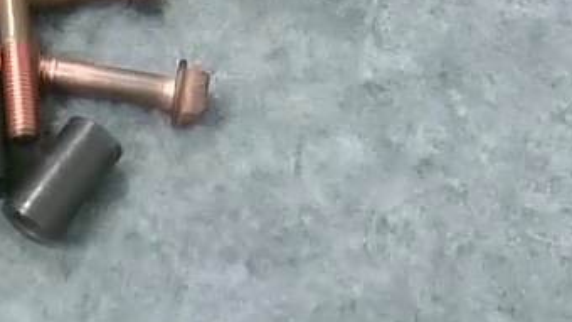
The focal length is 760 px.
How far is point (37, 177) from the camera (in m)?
0.202
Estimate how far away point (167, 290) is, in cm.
21.2
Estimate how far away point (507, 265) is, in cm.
22.9
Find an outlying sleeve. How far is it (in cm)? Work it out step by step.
Position in the image: (63, 177)
Endpoints: (20, 229), (104, 128)
Size in the image = √((104 − 20)² + (229 − 128)²) = 131 px
Actual size ≈ 3.5 cm
Distance from the camera = focal length × actual size ÷ size in the image = 760 × 3.5 ÷ 131 = 20.3 cm
